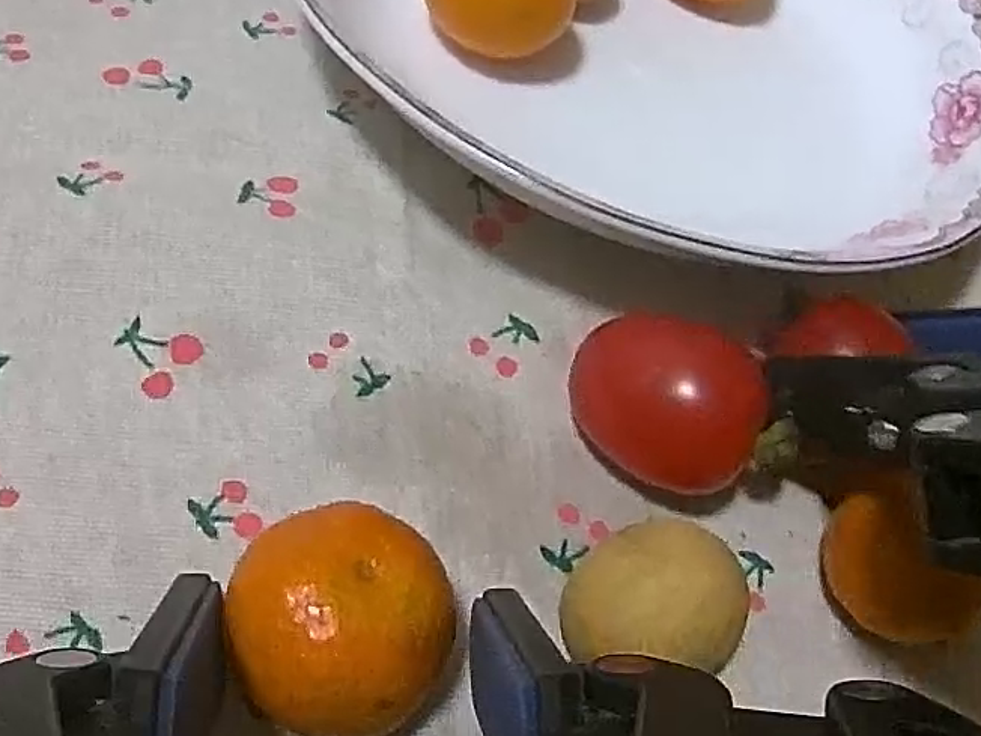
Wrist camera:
[request] Which lies at the greater depth: the white flowered plate or the tomato at (664,395)?
[reply] white flowered plate
[request] The tomato at (664,395): how wide? In centimeters, please. Number only.
[reply] 3.6
